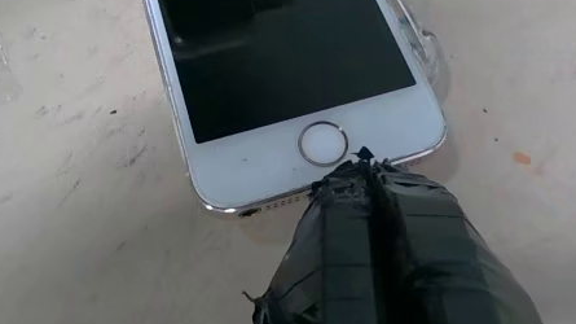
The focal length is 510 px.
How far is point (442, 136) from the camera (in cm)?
12.3
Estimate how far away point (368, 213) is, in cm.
7.6
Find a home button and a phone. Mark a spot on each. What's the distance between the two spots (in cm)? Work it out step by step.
Home button: at (321, 143), depth ≈ 11.9 cm
Phone: at (337, 62), depth ≈ 12.6 cm
Gap in the image plane ≈ 2.0 cm
Depth gap = 12.6 - 11.9 = 0.7 cm
Distance = √(gap in the image plane² + depth gap²) = √(2.0² + 0.7²) = 2.1 cm
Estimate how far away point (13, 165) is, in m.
0.129
